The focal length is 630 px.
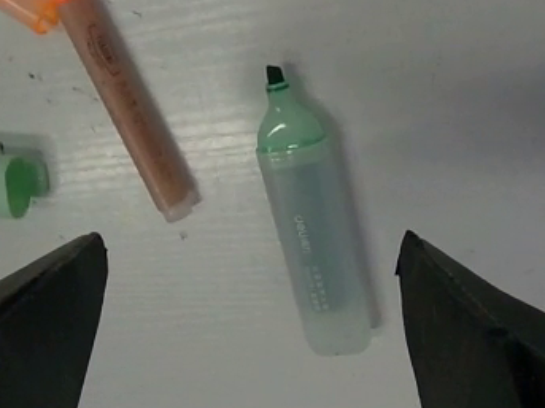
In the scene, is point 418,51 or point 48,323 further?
point 418,51

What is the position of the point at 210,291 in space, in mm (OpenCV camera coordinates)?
(-23, 33, 238)

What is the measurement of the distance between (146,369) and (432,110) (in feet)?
0.51

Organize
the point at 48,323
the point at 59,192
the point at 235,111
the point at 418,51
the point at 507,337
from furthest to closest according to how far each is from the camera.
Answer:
1. the point at 59,192
2. the point at 235,111
3. the point at 418,51
4. the point at 48,323
5. the point at 507,337

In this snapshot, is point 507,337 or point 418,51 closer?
point 507,337

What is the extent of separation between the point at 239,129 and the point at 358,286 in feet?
0.22

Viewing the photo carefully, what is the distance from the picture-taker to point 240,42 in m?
0.20

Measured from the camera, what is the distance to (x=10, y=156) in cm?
22.1

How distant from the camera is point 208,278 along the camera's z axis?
0.772 feet

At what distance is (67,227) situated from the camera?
239 mm

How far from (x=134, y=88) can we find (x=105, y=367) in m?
0.12

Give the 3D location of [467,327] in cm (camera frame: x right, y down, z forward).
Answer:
(3.0, 1.9, 9.8)

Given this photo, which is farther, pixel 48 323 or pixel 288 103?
pixel 288 103

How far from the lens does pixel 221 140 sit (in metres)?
0.21

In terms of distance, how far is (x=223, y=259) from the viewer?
9.07 inches

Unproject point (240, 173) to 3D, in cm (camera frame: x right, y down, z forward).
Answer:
(-1.1, -1.1, 21.4)

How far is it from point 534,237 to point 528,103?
0.147ft

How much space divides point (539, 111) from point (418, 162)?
0.127ft

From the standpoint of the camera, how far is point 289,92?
0.19 m

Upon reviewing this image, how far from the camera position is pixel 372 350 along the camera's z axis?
0.23m

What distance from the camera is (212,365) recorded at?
0.25 m

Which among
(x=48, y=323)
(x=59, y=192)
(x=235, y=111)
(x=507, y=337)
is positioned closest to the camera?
(x=507, y=337)

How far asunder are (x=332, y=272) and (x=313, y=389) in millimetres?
62
